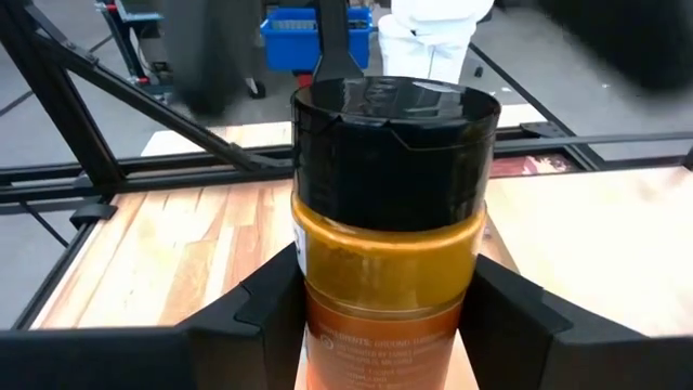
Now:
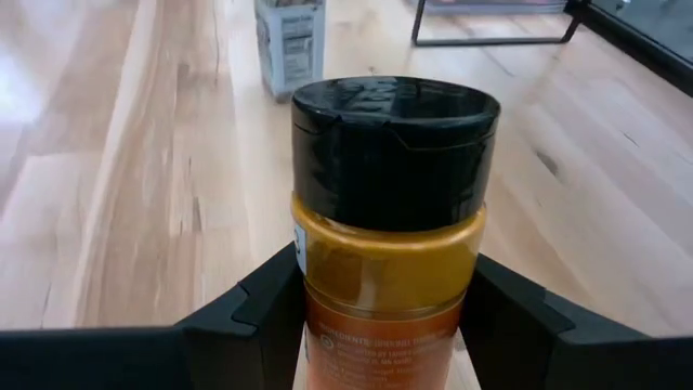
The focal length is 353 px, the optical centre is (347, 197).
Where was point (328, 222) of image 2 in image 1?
moved
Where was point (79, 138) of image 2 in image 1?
out of view
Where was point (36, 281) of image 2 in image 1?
out of view
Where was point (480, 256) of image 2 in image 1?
on the gripper
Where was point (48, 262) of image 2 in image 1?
out of view
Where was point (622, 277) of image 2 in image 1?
out of view
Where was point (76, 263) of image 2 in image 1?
out of view
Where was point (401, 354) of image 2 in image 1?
moved
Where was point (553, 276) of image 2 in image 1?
out of view
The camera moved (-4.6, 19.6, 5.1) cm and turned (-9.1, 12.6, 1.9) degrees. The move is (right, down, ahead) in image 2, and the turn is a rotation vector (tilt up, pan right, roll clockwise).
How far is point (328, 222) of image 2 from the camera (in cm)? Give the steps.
Same point in image 1: it moved, so can't triangulate
Estimated depth ~ 6.9 cm
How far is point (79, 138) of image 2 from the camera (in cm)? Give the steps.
Same point in image 1: out of view, so can't triangulate
Estimated depth ~ 24.1 cm
